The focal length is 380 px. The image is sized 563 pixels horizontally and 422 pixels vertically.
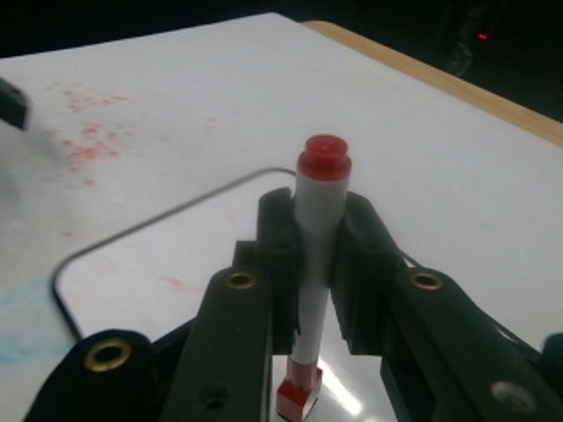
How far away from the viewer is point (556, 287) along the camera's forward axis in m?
0.215

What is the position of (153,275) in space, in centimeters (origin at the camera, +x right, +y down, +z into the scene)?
(-6.4, 3.2, 19.1)

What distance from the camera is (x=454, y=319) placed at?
6.2 centimetres

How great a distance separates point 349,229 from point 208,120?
0.248 metres

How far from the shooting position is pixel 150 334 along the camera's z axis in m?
0.168

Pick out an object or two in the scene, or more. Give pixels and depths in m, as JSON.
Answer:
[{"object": "red-capped marker", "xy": [315, 255], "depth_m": 0.093}, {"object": "whiteboard", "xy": [171, 255], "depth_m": 0.201}]

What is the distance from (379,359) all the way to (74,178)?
210mm

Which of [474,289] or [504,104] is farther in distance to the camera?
[504,104]

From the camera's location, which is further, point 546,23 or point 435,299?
point 546,23

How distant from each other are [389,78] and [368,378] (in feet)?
1.084

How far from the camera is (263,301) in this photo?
0.067 metres

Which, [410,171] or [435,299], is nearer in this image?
[435,299]

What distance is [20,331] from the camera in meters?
0.167

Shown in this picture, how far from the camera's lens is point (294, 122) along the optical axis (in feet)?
1.052

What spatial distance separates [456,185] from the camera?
278 millimetres

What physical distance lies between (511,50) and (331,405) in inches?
72.91

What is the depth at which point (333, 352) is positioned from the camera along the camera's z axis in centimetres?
17.0

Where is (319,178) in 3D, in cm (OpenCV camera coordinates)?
(0.8, -0.7, 8.4)
